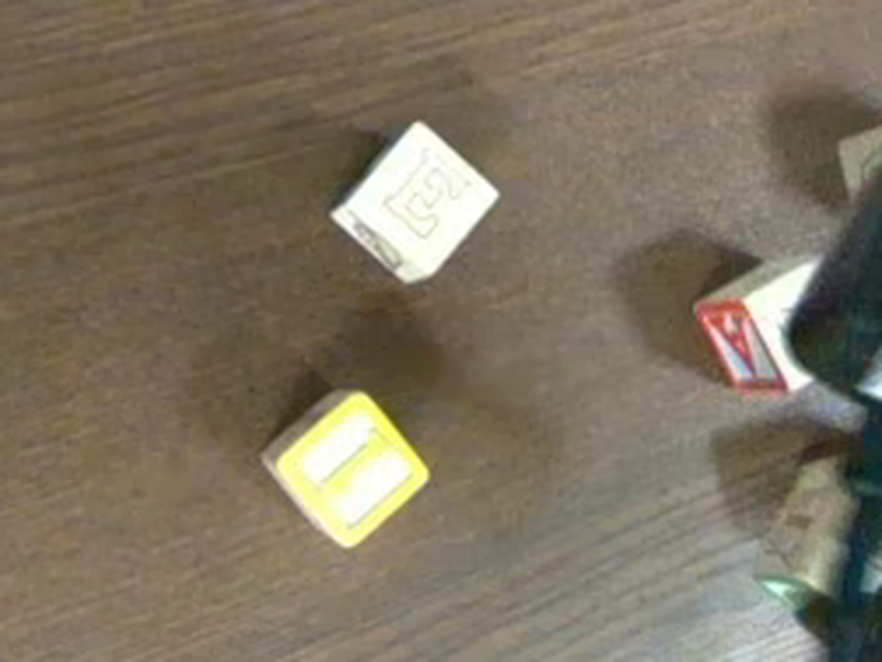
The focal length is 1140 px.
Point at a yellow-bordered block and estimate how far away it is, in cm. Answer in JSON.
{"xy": [348, 464], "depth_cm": 29.3}
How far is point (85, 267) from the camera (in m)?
0.318
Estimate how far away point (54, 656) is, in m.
0.304
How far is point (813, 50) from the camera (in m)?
0.366
